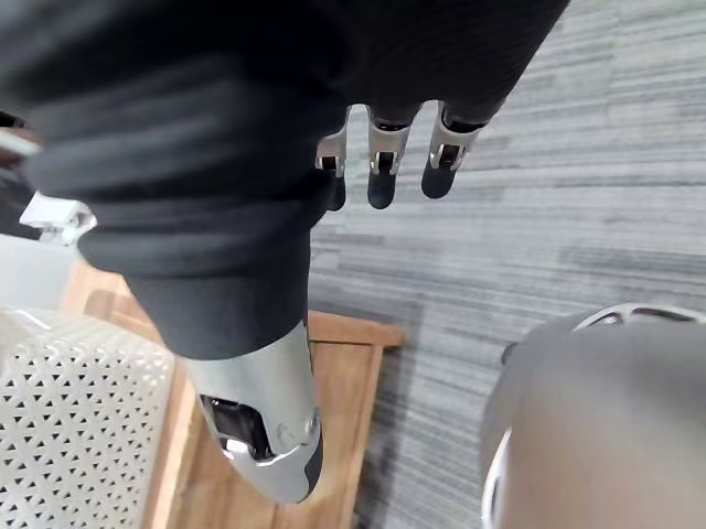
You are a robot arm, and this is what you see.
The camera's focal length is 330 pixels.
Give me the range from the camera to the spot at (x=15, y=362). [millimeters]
approximately 214 mm

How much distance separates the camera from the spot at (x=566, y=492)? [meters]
approximately 0.106 m

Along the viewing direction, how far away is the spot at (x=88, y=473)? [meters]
approximately 0.243 m

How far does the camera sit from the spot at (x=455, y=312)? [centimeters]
approximately 59.9 cm

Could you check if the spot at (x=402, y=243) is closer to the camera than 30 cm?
no

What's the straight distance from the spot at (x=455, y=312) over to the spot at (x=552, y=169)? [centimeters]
approximately 29.0 cm

